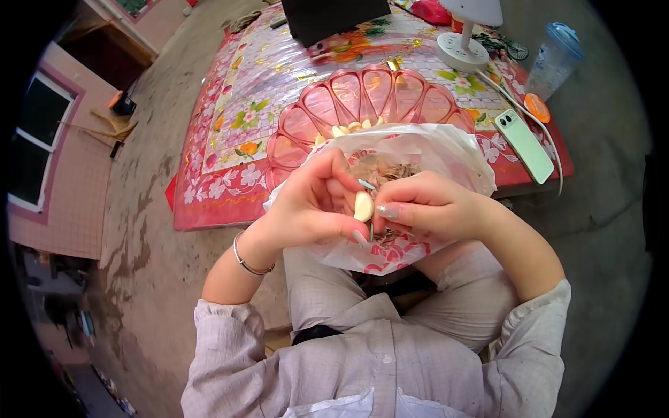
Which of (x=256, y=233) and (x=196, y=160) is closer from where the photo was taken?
(x=256, y=233)

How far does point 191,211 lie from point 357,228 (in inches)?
16.98

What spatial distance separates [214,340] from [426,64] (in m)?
0.618

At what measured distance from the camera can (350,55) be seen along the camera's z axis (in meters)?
0.417

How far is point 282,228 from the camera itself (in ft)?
0.590

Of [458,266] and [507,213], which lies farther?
[458,266]

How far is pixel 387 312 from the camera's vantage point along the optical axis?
0.395 meters

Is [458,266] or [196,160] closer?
[458,266]

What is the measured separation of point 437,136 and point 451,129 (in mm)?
17

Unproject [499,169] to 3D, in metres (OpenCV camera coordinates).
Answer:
(0.285, -0.058, 0.282)

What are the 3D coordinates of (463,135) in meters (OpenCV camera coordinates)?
(0.120, -0.062, 0.164)

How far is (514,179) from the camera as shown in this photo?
0.271 meters

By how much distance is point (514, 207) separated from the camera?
547 mm

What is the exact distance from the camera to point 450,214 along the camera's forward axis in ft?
0.477

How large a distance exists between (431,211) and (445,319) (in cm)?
29.6

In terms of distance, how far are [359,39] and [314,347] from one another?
25.69 inches

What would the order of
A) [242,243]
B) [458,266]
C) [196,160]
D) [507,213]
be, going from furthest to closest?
[196,160], [458,266], [242,243], [507,213]

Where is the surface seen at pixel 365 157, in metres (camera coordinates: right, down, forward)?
(0.044, -0.062, 0.288)

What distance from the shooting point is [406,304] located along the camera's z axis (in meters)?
0.490

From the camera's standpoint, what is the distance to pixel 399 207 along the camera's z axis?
0.160 m

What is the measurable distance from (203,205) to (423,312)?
528 millimetres

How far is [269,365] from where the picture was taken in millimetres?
213

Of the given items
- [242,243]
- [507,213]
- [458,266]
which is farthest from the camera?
[458,266]
